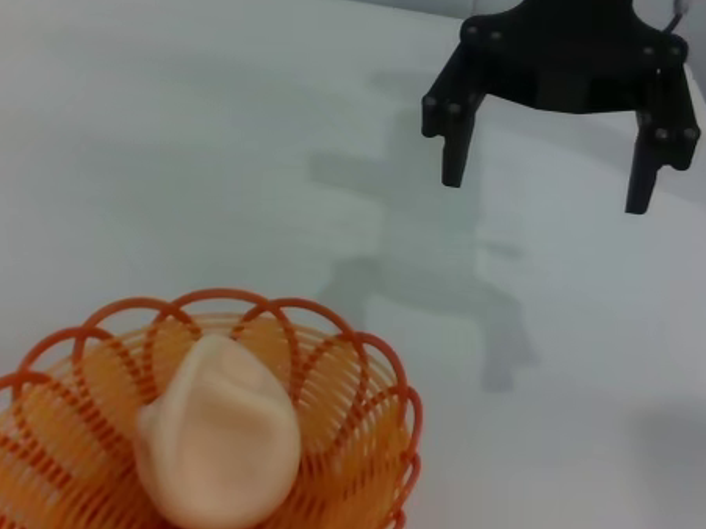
viewer distance to the spot at pixel (79, 240) - 18.4 inches
viewer distance to the spot at pixel (398, 478) - 11.8 inches
viewer distance to the spot at pixel (348, 346) - 14.2 inches
viewer distance to the spot at pixel (373, 36) - 31.8 inches
viewer distance to the spot at pixel (301, 82) - 27.4 inches
viewer distance to the spot at pixel (687, 202) - 24.4 inches
estimated depth of the spot at pixel (461, 318) - 18.4 inches
the spot at pixel (461, 318) to the spot at pixel (373, 36) straight line - 16.1 inches
